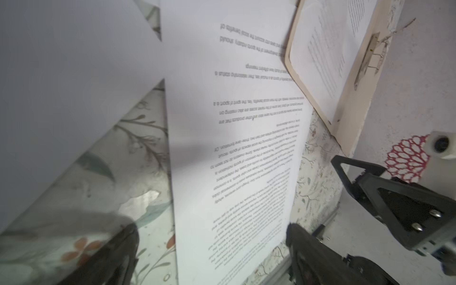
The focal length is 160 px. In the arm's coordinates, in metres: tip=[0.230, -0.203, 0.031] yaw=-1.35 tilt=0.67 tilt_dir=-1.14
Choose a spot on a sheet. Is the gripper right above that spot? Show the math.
Sheet: pixel (234, 148)
Spot straight below the gripper: (187, 203)
Gap right in the image ~ 0.047 m
Gap up in the image ~ 0.030 m
Image right, in the arm's axes = (cos(yaw), sin(yaw)) = (cos(-1.35), sin(-1.35)) = (0.219, -0.976)
Image up, in the arm's axes = (-sin(yaw), cos(yaw)) = (0.976, 0.219)
Move = gap right * image right + gap up * image up = 0.047 * (0.219, -0.976) + 0.030 * (0.976, 0.219) = (0.040, -0.039) m
Target = tip + move = (0.230, -0.203) + (0.040, -0.039) = (0.270, -0.242) m
Length of the move = sqrt(0.040**2 + (-0.039)**2) = 0.056 m
Lined up (within 0.02 m)? 0.056 >= 0.02, so no
